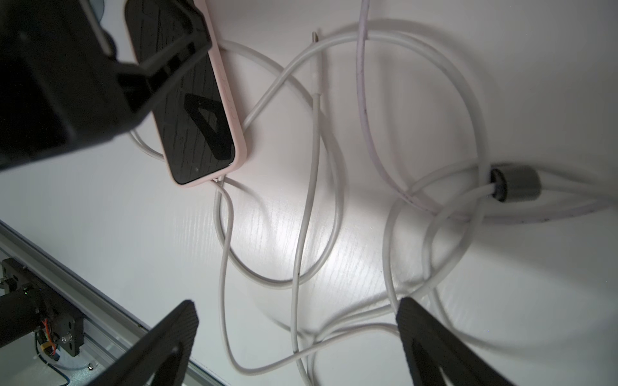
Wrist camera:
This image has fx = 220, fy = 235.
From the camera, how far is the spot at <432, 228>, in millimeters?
around 133mm
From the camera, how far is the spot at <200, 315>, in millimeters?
around 222mm
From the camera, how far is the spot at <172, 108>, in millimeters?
around 179mm
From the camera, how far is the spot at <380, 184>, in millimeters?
around 142mm
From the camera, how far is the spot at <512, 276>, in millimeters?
around 124mm
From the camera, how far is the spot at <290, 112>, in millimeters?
around 157mm
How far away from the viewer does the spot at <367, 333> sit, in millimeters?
around 159mm
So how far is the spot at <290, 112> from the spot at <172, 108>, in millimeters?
around 101mm
